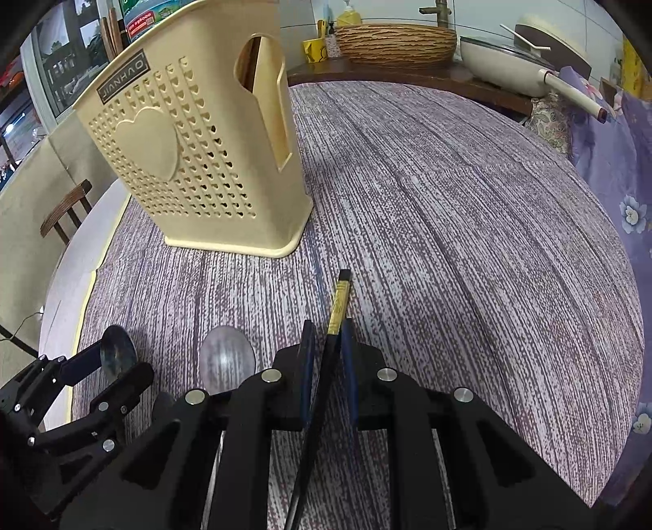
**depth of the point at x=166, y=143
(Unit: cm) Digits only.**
10

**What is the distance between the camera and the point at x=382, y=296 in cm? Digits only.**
14

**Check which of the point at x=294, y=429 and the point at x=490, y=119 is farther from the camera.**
point at x=490, y=119

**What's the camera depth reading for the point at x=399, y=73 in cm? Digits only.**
48

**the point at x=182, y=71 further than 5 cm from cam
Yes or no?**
Yes.

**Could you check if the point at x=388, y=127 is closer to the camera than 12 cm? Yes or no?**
No.

